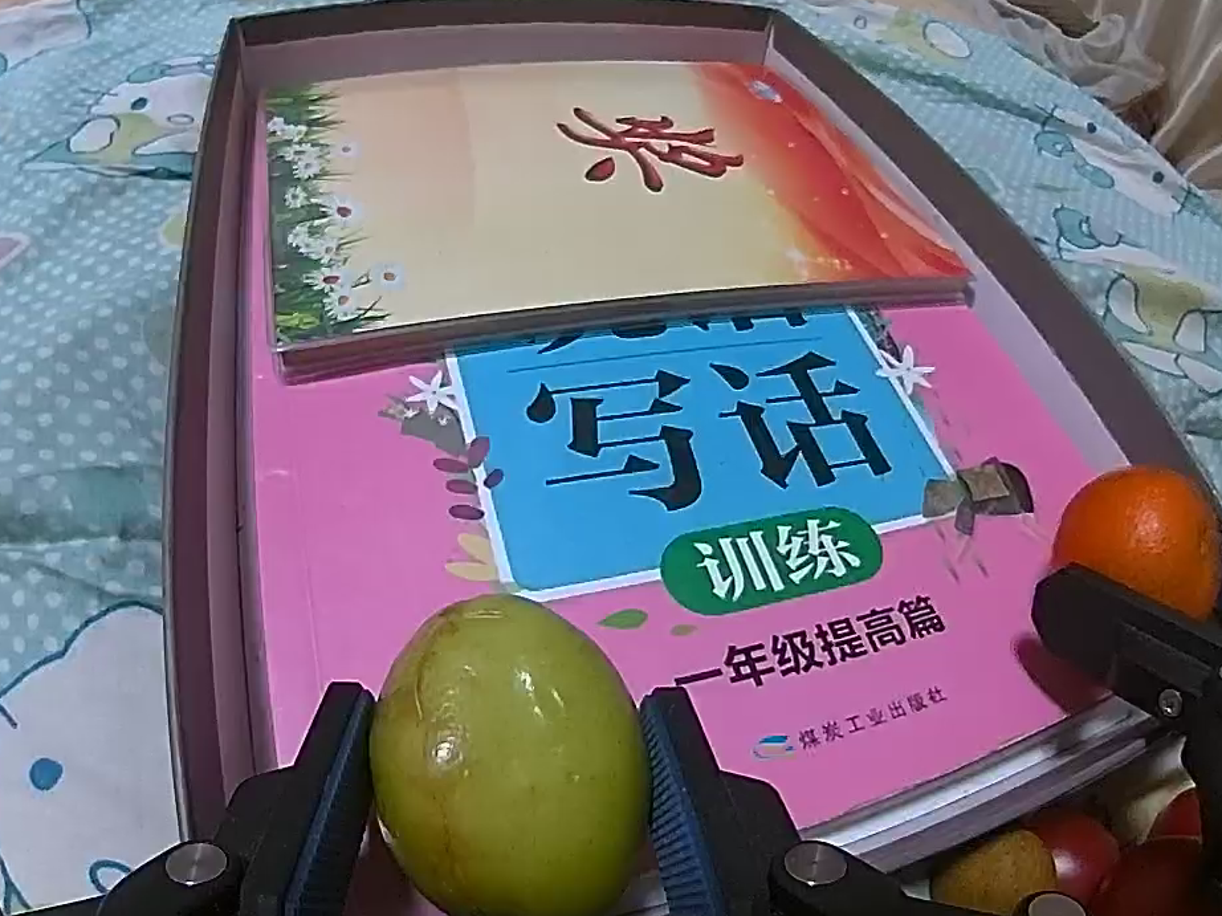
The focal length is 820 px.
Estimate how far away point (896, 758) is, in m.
0.139
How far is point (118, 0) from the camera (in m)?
0.299
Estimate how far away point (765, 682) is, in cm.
14.8
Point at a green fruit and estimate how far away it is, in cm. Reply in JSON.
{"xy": [505, 741], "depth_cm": 9.5}
